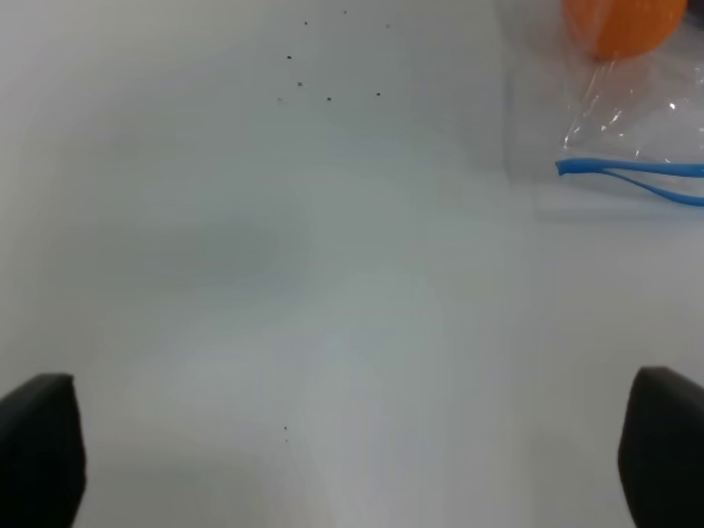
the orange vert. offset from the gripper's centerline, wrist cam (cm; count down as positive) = -3.5
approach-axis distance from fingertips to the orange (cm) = 39.8
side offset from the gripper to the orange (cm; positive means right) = 18.7
